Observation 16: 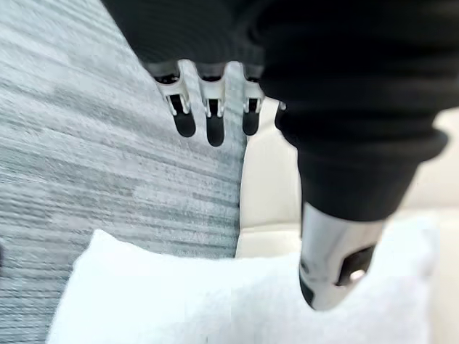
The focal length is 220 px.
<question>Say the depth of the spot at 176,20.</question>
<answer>About 6.3 cm</answer>
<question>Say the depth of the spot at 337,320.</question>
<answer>About 11.8 cm</answer>
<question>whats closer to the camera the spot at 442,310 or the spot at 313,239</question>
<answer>The spot at 313,239</answer>
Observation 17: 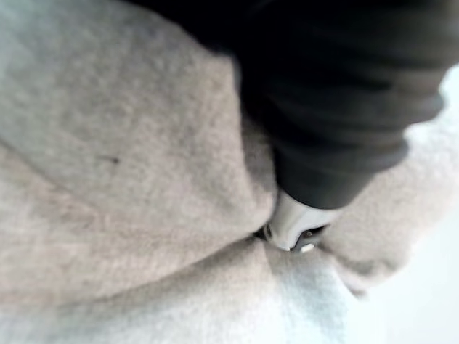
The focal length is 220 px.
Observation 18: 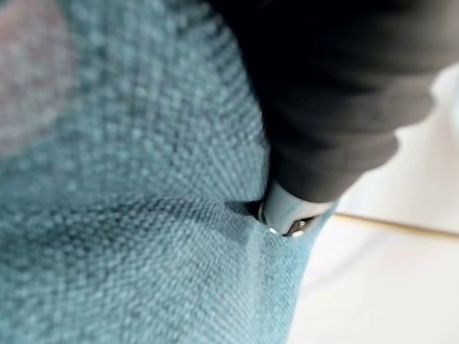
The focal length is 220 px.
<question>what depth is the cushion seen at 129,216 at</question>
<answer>About 5.7 cm</answer>
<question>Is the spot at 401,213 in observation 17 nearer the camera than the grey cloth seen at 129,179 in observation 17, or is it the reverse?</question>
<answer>The grey cloth seen at 129,179 in observation 17</answer>
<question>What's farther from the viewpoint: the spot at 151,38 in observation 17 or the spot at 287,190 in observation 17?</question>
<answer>The spot at 287,190 in observation 17</answer>
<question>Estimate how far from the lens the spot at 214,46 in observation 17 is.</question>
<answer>About 4.6 cm</answer>
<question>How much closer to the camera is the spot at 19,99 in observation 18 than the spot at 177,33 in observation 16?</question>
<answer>2.5 cm</answer>
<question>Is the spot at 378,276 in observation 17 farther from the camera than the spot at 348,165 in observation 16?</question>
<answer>Yes</answer>
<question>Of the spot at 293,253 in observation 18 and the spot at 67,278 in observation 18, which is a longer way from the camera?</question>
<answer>The spot at 293,253 in observation 18</answer>
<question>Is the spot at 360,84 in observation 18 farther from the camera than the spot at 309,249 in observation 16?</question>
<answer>No</answer>
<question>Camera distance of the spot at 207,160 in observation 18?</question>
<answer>About 6.3 cm</answer>
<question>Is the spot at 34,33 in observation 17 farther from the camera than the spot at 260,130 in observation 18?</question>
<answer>No</answer>
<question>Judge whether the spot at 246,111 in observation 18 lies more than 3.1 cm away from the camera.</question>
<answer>Yes</answer>
